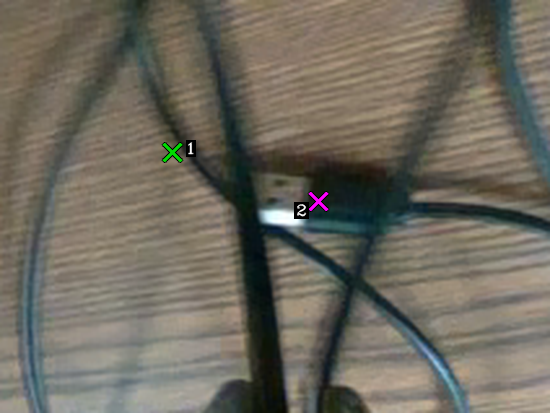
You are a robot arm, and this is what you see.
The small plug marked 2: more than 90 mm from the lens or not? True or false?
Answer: True.
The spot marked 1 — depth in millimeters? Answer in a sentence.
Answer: The camera is 201 mm from the spot marked 1.
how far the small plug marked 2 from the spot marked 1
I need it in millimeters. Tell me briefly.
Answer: Just about 37 mm.
